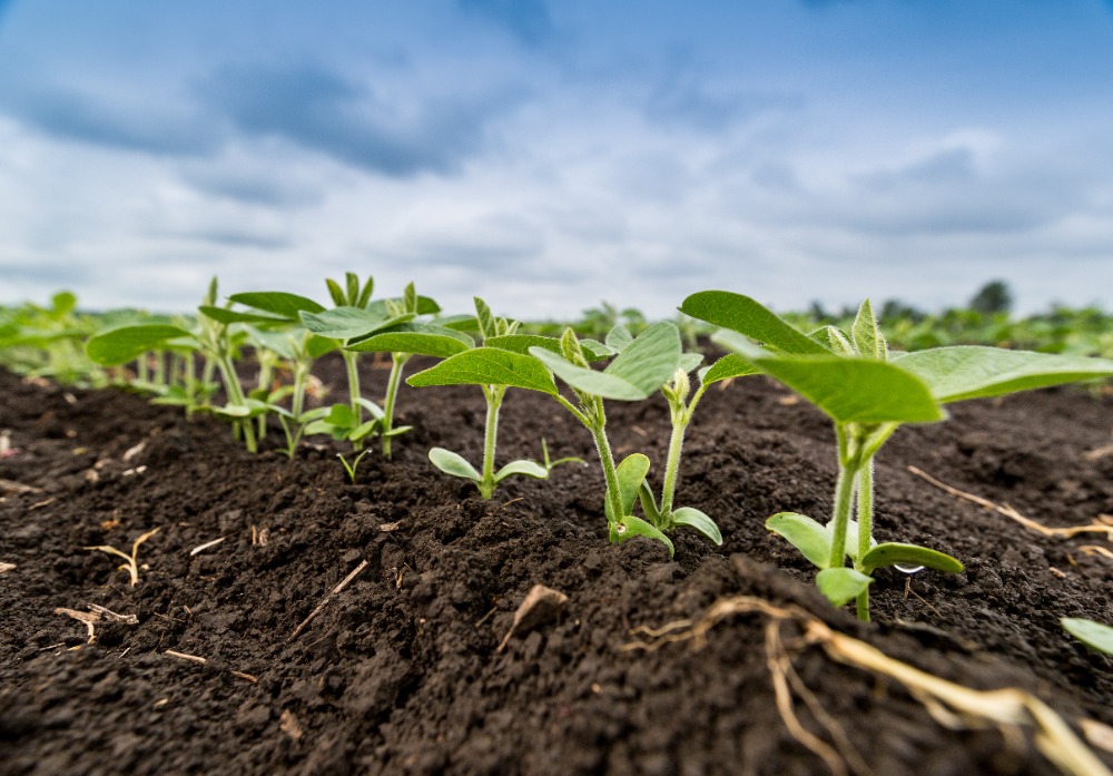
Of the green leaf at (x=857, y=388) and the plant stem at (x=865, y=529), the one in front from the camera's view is the green leaf.
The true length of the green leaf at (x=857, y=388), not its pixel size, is 5.2 cm.
